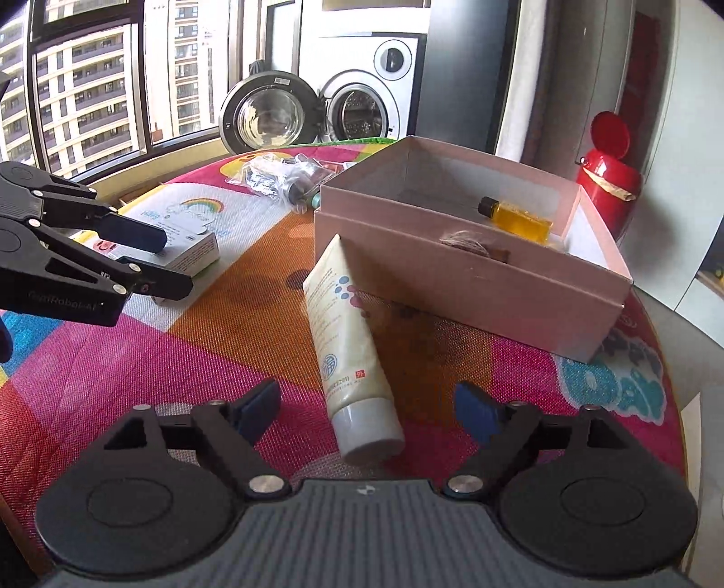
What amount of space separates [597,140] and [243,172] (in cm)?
126.2

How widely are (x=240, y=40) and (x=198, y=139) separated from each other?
29.14 inches

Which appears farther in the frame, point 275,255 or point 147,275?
point 275,255

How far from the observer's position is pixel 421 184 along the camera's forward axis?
359 millimetres

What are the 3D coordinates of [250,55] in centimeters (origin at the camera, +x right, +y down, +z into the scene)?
(-73.6, -158.7, 161.0)

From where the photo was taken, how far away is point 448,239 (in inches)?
7.06

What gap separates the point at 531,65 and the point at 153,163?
1999 mm

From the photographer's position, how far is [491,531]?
0.043m

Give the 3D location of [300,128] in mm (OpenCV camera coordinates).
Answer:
(-324, -864, 1466)

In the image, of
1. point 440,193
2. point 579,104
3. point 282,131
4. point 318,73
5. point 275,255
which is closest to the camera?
point 275,255

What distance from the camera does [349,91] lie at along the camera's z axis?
1.324 meters

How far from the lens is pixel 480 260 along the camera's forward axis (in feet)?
0.589

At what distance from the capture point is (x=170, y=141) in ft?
5.596

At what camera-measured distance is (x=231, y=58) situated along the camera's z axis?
5.427 feet

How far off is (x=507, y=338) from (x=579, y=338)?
0.159 feet

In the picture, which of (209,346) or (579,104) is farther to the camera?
(579,104)

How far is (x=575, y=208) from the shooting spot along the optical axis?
0.959 ft

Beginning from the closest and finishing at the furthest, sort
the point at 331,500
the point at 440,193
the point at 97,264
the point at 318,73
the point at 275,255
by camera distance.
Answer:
the point at 331,500
the point at 97,264
the point at 275,255
the point at 440,193
the point at 318,73

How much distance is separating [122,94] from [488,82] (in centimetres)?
201.3

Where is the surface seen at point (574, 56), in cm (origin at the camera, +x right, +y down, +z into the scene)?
(79.5, -95.3, 83.2)

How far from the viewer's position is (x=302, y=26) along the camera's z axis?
1312 millimetres

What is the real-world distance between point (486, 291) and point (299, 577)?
18.0 cm

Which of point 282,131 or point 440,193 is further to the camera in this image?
point 282,131
